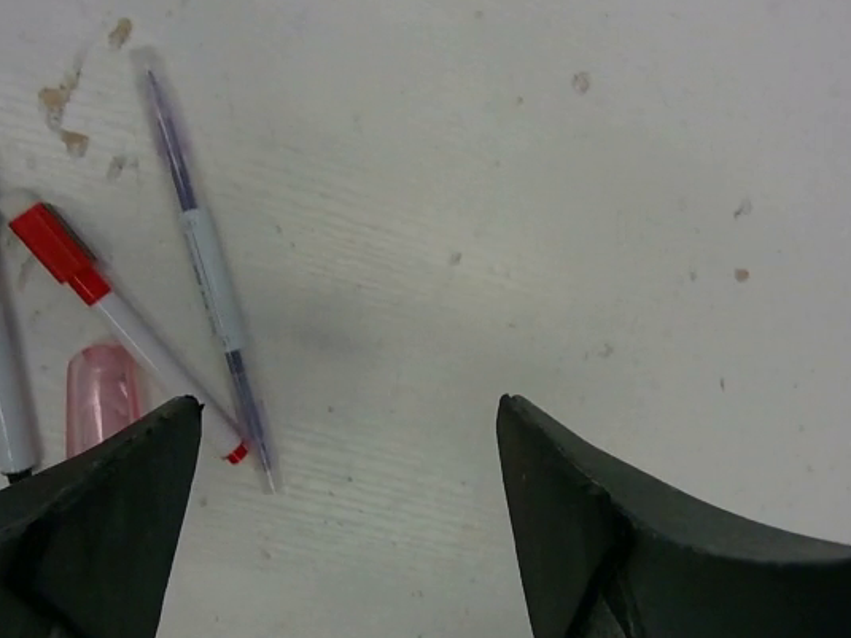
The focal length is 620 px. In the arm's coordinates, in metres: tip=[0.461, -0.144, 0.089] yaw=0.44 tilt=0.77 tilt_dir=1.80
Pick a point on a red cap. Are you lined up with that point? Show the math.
Red cap: at (40, 228)
Spot straight below the gripper: (322, 357)
Error right in the image: about -0.086 m
Error up in the image: about 0.044 m
Image right, in the arm's axes = (cos(yaw), sin(yaw)) = (cos(0.44), sin(0.44)) = (0.905, 0.426)
Image up, in the arm's axes = (-sin(yaw), cos(yaw)) = (-0.426, 0.905)
Move = error right * image right + error up * image up = -0.086 * (0.905, 0.426) + 0.044 * (-0.426, 0.905) = (-0.097, 0.003) m
New position = tip + move = (0.461, -0.144) + (-0.097, 0.003) = (0.364, -0.141) m
Length of the move = sqrt((-0.097)^2 + 0.003^2) = 0.097 m
Lined up (within 0.02 m)? 0.097 >= 0.02, so no
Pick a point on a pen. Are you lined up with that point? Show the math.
Pen: at (196, 220)
Spot straight below the gripper: (322, 357)
Error right in the image: about -0.042 m
Error up in the image: about 0.049 m
Image right, in the arm's axes = (cos(yaw), sin(yaw)) = (cos(0.44), sin(0.44)) = (0.905, 0.426)
Image up, in the arm's axes = (-sin(yaw), cos(yaw)) = (-0.426, 0.905)
Move = error right * image right + error up * image up = -0.042 * (0.905, 0.426) + 0.049 * (-0.426, 0.905) = (-0.059, 0.026) m
New position = tip + move = (0.461, -0.144) + (-0.059, 0.026) = (0.402, -0.118) m
Length of the move = sqrt((-0.059)^2 + 0.026^2) = 0.064 m
Lined up (within 0.02 m)? 0.064 >= 0.02, so no
